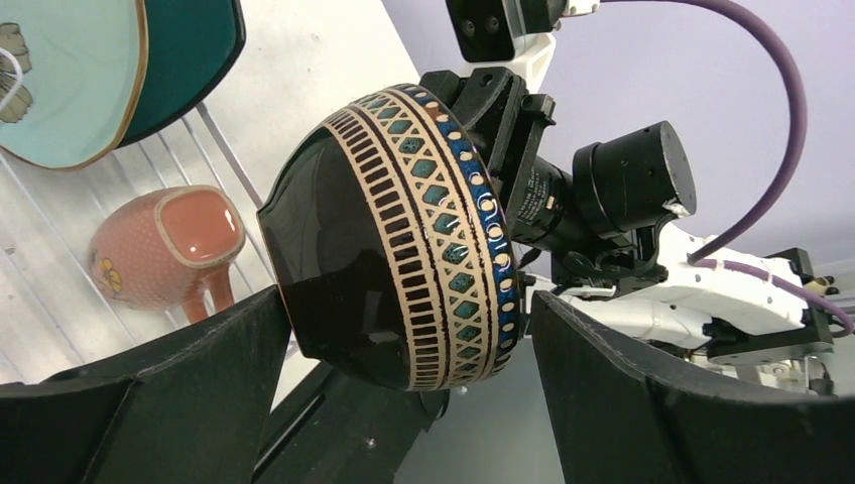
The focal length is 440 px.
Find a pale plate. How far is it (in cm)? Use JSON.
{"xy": [60, 91], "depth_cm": 26.5}
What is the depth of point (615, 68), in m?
0.612
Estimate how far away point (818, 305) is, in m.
0.392
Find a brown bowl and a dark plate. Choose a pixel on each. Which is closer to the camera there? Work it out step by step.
Brown bowl: pixel (403, 232), depth ≈ 11.3 cm
Dark plate: pixel (192, 45), depth ≈ 26.0 cm
Depths: 11.3 < 26.0
Answer: brown bowl
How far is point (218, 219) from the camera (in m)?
0.271
